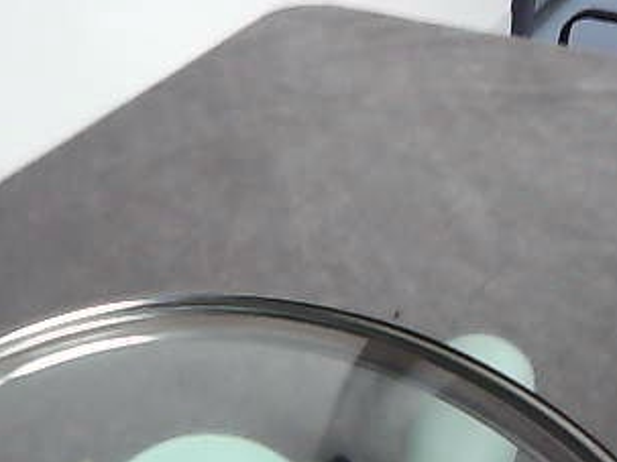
The spot at (247,428) — depth? -> 186 millimetres
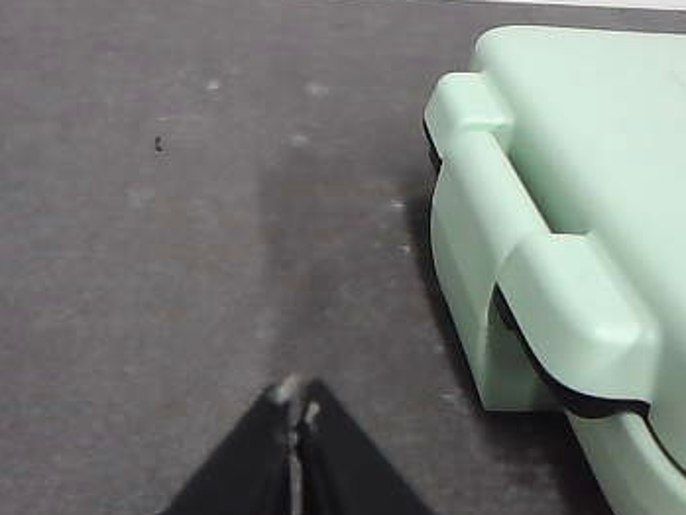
The spot at (59,401) — depth? -> 300 millimetres
